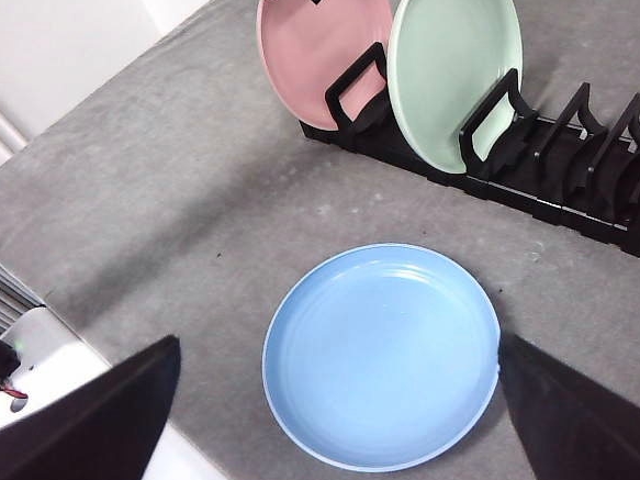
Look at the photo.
Roughly how far is the spot at pixel (132, 479) from the blue plate at (380, 354) in the actual scene?
Around 33.5 cm.

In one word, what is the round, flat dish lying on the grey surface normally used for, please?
Eating

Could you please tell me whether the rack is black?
Yes, the rack is black.

Distance of the blue plate at (380, 354) from the lens?
Around 42.2 cm.

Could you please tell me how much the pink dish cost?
Sorry, the photo can't show its price.

